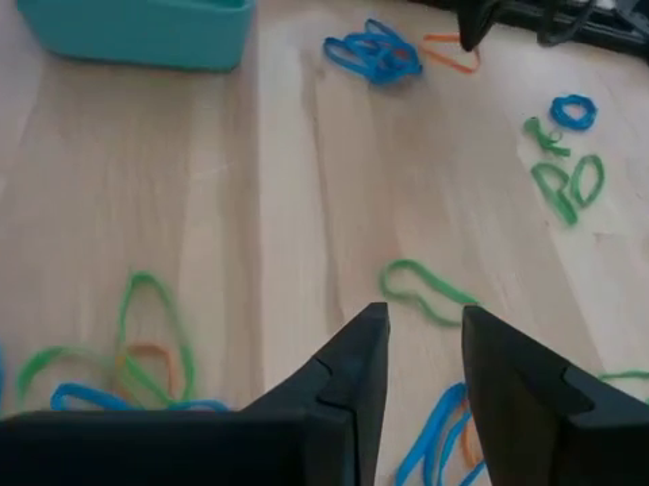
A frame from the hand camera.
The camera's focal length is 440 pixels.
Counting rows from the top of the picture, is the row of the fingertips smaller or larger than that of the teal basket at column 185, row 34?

larger

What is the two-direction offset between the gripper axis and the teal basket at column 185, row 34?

left by 15.0 cm, then up by 8.7 cm

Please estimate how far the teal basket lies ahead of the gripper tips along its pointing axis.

approximately 23.4 cm

